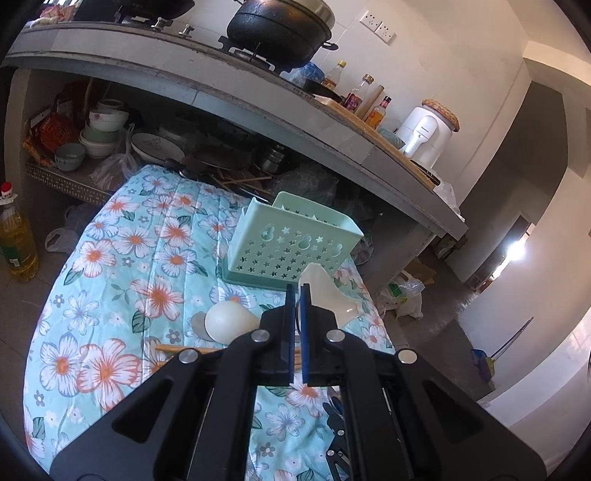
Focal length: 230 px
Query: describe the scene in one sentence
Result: A gripper reaches over a blue floral cloth holding a pale green perforated basket and some utensils, with a kitchen counter, pots and bottles behind it.
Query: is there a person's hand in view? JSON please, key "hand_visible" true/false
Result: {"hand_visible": false}
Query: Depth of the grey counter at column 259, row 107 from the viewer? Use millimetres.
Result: 365
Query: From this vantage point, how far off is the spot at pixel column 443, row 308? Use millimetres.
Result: 2212
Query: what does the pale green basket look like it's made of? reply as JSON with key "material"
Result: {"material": "plastic"}
